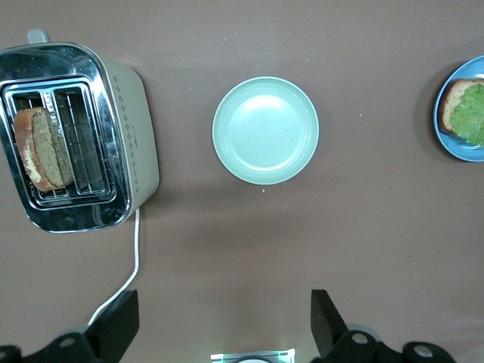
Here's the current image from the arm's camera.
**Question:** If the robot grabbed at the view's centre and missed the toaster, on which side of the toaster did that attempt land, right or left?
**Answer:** Right

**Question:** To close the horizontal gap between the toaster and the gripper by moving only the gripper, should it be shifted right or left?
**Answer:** Left

